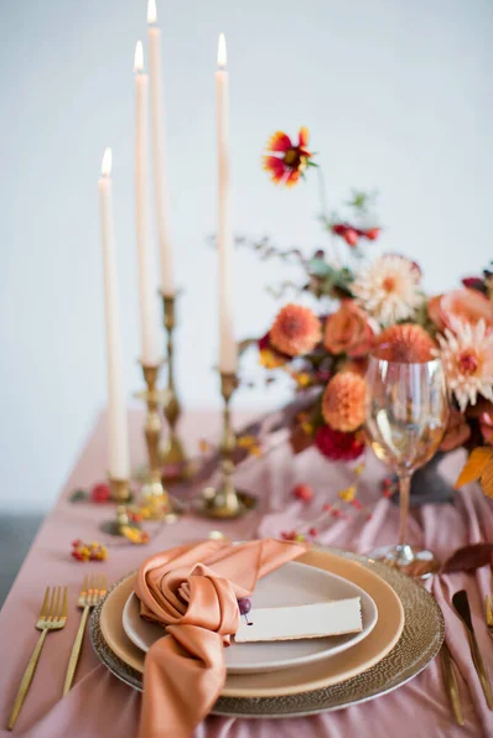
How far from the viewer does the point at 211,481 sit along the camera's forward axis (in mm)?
1189

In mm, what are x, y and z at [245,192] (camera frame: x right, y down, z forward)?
(-2, -567, 2424)

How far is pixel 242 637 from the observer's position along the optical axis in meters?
0.66

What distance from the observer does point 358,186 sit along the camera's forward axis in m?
2.38

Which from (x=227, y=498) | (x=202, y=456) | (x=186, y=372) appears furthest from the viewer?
(x=186, y=372)

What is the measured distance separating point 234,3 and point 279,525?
69.4 inches

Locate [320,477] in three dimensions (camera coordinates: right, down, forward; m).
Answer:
(0.12, 0.17, 1.20)

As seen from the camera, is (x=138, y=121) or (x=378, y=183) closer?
(x=138, y=121)

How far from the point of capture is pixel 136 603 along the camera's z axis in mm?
697

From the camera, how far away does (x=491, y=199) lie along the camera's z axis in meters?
2.37

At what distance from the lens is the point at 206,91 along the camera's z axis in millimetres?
2303

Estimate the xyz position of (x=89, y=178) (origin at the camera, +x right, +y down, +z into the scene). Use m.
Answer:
(-0.50, -0.60, 2.40)

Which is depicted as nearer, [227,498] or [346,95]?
[227,498]

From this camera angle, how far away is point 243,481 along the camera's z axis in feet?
3.92

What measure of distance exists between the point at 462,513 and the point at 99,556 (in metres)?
0.48

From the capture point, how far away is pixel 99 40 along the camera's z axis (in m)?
2.27

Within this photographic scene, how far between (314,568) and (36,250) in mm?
1942

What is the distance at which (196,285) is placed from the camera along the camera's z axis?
2533 millimetres

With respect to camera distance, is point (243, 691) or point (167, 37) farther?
point (167, 37)

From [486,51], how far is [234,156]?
806 millimetres

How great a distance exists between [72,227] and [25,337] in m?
0.41

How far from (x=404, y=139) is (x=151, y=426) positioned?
160 centimetres

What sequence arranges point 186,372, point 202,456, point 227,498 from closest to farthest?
1. point 227,498
2. point 202,456
3. point 186,372
